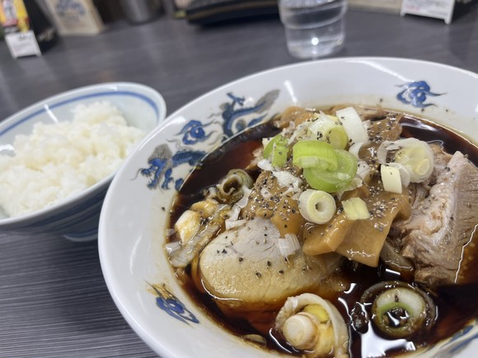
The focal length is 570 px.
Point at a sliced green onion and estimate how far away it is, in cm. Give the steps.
Pixel: (410, 157)
Edge pixels: (381, 144), (433, 169)
Size in pixels = √((433 − 381)² + (169 − 144)²) = 58 px
True size ≈ 2.6 cm
Depth = focal length × true size / size in pixels = 570 × 2.6 / 58 = 25.6 cm
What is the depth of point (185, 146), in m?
0.32
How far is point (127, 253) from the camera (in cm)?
25.2
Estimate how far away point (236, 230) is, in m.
0.27
